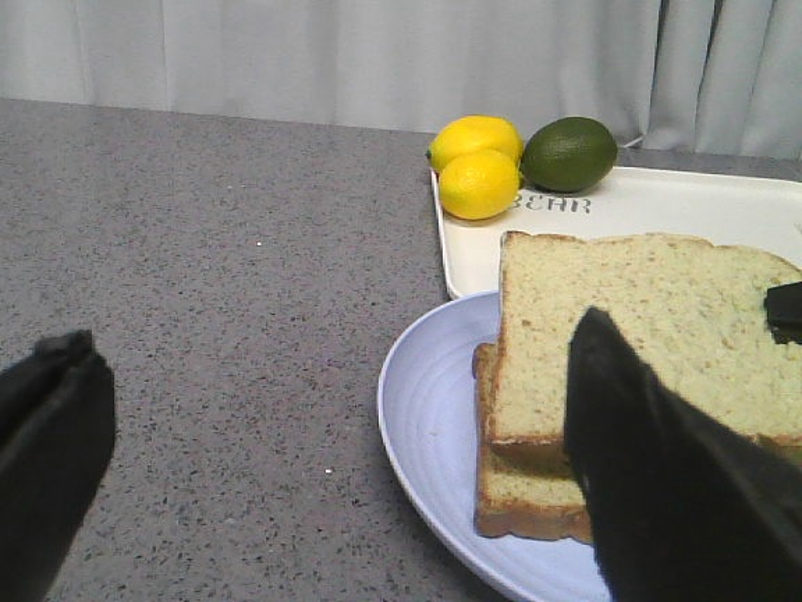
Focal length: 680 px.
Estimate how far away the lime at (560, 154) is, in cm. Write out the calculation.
Physical size ≈ 7.9 cm
Edges: (524, 154), (616, 154)
Size in pixels = 616 - 524 = 92 px
Depth = focal length × physical size / size in pixels = 680 × 7.9 / 92 = 58.4 cm
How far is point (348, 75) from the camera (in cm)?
73.4
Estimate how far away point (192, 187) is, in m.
0.597
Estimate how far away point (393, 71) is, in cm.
73.2
